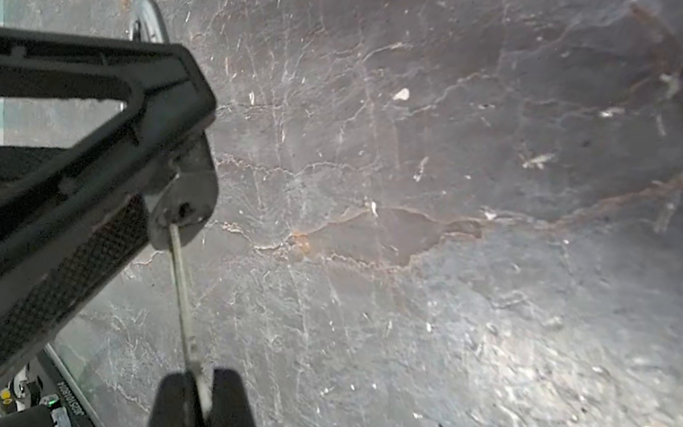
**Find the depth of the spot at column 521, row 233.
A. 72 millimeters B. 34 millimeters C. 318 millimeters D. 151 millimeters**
D

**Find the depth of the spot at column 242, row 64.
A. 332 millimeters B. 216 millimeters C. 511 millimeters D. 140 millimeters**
B

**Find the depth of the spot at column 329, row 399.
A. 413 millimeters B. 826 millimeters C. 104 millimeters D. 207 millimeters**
D

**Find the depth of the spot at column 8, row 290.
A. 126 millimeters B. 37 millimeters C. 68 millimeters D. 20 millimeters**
C

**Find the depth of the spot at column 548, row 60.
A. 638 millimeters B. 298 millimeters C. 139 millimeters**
C

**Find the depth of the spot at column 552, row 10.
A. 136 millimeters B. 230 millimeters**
A

